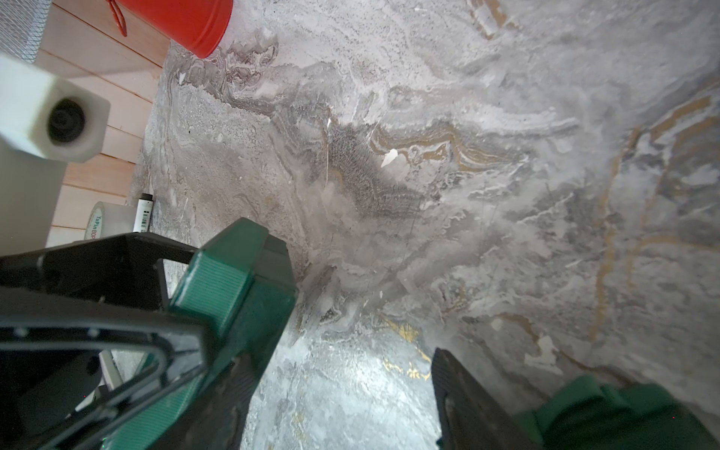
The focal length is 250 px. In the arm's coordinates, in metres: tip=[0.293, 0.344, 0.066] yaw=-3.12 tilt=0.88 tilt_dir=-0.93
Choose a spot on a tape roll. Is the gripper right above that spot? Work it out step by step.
Tape roll: pixel (111, 221)
Going straight down, the gripper lands at: (403, 339)
Error right in the picture ≈ -0.414 m
Error up in the picture ≈ 0.103 m
Picture right, in the arm's axes = (cos(yaw), sin(yaw)) = (cos(-3.12), sin(-3.12)) = (-1.000, -0.022)
Picture up, in the arm's axes = (-sin(yaw), cos(yaw)) = (0.022, -1.000)
Move = error right · picture right + error up · picture up = -0.414 · (-1.000, -0.022) + 0.103 · (0.022, -1.000) = (0.416, -0.094) m
New position = tip + move = (0.293, 0.344) + (0.416, -0.094) = (0.709, 0.250) m
Length of the move = √(0.416² + (-0.094)²) = 0.426 m
Lined up (within 0.02 m)? 0.426 ≥ 0.02, so no
